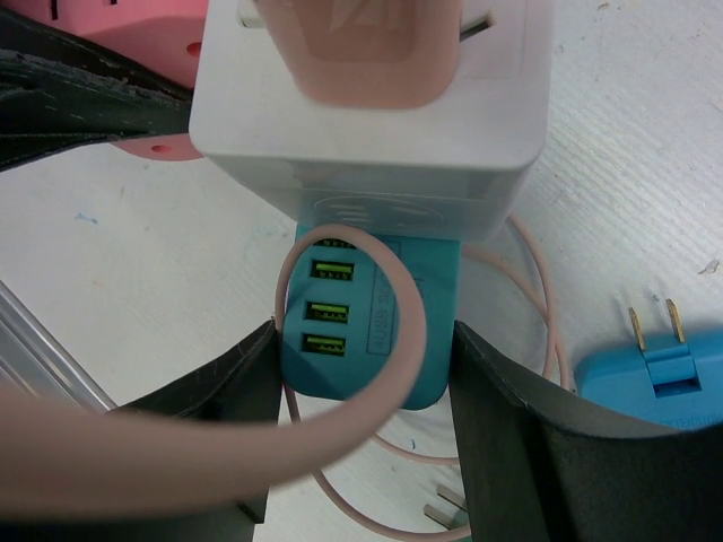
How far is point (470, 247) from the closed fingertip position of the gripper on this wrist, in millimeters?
64

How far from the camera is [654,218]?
0.163m

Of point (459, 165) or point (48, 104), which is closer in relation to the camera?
point (459, 165)

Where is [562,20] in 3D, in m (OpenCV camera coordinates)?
(0.070, -0.094, 0.160)

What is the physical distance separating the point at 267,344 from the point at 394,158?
0.229 feet

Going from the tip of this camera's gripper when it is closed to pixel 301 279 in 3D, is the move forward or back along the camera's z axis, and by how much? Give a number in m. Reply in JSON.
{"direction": "back", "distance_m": 0.020}

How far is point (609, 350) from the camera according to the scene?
17.6 centimetres

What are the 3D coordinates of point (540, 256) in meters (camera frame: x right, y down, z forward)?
(0.068, -0.009, 0.178)

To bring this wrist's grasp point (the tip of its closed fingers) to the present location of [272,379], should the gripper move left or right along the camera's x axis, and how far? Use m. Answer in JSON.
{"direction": "left", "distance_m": 0.026}

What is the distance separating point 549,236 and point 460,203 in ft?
0.340

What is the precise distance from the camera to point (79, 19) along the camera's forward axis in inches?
3.38

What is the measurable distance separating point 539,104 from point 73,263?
0.275m

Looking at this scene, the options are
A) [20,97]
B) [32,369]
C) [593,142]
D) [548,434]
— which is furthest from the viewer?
[32,369]

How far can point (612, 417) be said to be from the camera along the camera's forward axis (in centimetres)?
7.2

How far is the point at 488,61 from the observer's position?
0.221ft

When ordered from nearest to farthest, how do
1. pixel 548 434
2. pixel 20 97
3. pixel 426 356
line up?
pixel 548 434 < pixel 20 97 < pixel 426 356

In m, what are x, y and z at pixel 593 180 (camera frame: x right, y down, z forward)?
(0.084, -0.037, 0.167)

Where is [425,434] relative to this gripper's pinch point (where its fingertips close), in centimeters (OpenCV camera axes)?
(2.7, 5.6, 6.0)

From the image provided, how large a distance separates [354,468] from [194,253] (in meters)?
0.137

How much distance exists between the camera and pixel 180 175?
222 millimetres

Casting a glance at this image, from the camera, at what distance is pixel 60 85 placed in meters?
0.085

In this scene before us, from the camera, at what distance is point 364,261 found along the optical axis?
0.126 m

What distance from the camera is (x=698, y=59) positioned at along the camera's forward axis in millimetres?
150

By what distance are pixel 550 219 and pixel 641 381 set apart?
0.069m

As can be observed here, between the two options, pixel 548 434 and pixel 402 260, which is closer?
pixel 548 434

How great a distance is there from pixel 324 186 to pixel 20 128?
2.74 inches

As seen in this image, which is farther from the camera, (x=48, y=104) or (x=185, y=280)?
(x=185, y=280)
